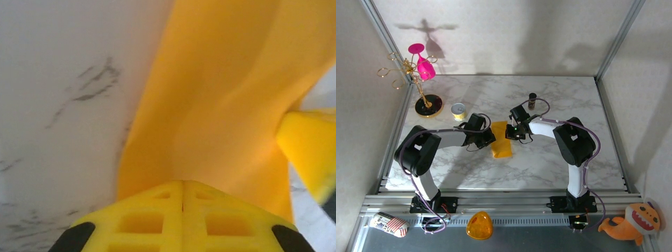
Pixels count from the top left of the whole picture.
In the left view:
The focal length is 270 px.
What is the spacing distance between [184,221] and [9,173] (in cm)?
4.2

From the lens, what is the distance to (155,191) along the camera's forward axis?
82 millimetres

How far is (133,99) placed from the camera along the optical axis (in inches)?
3.01

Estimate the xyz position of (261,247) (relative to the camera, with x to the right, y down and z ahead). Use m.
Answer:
(0.019, 0.025, 0.057)

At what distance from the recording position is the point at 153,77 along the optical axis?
0.254 feet

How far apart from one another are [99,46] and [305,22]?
91mm

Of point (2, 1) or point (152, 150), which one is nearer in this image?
point (2, 1)

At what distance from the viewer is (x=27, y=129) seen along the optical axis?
0.208 feet

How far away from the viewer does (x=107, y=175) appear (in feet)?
0.27

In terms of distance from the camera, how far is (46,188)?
0.07m

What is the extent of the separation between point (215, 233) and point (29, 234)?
0.160ft

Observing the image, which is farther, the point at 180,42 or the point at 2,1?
the point at 180,42

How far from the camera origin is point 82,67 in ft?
0.21

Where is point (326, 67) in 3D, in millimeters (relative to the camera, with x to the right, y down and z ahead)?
(81, -30, 135)

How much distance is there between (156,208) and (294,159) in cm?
7.7

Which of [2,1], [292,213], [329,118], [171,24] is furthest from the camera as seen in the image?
[292,213]

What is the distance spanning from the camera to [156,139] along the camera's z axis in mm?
90
